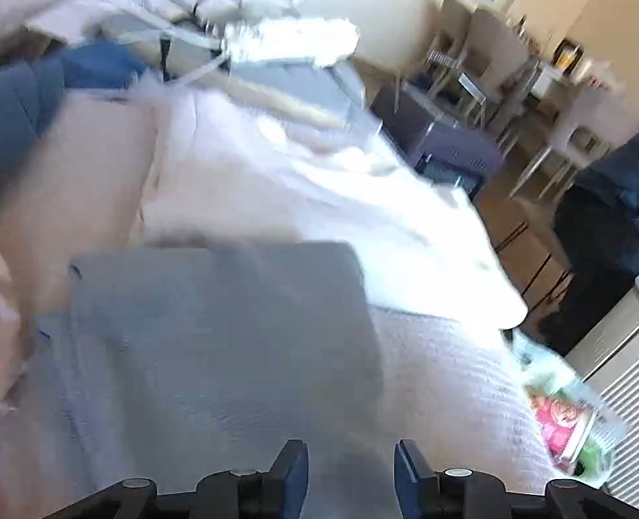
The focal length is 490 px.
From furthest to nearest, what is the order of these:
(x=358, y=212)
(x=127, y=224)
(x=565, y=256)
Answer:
(x=565, y=256), (x=358, y=212), (x=127, y=224)

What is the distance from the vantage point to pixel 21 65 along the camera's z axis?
13.50 inches

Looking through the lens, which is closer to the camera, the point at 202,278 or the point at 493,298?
the point at 202,278

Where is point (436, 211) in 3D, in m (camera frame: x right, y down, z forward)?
(0.110, -0.047, 0.460)

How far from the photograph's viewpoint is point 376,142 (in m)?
0.652

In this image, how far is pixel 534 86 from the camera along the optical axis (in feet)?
7.850

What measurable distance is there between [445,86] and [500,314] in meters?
2.795

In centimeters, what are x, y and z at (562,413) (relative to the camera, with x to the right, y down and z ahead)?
(32.3, 19.6, 57.4)

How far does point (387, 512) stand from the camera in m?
0.209

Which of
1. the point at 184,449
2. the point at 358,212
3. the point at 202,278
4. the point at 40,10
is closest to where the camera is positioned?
the point at 184,449

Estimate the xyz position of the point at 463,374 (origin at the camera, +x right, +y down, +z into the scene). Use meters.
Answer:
(0.113, 0.089, 0.368)

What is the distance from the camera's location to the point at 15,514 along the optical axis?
173mm

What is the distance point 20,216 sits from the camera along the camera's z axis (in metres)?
0.298

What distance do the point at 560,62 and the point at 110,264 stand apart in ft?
9.094

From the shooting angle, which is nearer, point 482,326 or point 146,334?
point 146,334

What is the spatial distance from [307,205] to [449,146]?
70.2 cm

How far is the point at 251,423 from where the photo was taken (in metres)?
0.215

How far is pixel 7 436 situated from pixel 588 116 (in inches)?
102.88

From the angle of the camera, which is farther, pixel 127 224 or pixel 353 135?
pixel 353 135

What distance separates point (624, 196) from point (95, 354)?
115.4cm

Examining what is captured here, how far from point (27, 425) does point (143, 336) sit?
0.079 meters

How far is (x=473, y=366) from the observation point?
1.248 feet

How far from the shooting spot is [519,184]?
2575 mm
